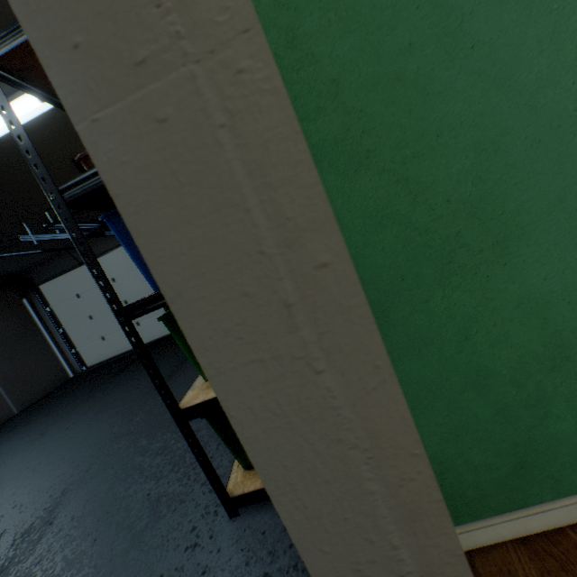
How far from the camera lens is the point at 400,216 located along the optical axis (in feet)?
1.80

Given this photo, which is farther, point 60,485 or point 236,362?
point 60,485

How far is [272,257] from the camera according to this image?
298 millimetres

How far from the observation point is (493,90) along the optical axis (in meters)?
0.50

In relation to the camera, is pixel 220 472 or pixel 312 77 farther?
pixel 220 472

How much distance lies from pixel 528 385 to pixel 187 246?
73cm

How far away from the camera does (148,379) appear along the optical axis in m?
3.84

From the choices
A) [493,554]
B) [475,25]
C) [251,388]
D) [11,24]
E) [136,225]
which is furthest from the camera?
[11,24]

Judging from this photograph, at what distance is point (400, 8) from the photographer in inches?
18.8

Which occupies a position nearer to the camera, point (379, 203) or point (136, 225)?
point (136, 225)

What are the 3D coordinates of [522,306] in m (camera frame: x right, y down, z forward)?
(0.46, 0.03, 0.57)

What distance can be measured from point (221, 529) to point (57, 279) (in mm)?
6765

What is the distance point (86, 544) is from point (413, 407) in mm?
1892

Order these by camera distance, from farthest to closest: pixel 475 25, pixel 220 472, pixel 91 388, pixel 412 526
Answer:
pixel 91 388
pixel 220 472
pixel 475 25
pixel 412 526

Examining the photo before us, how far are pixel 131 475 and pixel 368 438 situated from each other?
2.20 meters

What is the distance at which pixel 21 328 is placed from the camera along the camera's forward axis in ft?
19.0

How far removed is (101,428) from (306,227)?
3520 mm

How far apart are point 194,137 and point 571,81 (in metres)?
0.64

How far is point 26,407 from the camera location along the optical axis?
531 cm

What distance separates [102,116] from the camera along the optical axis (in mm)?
277

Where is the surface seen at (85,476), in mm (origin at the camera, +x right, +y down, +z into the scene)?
(-1504, 1391, 2135)

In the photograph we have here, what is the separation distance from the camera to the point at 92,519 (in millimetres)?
1649

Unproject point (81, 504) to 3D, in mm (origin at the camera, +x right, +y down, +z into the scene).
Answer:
(-1313, 1370, 1830)
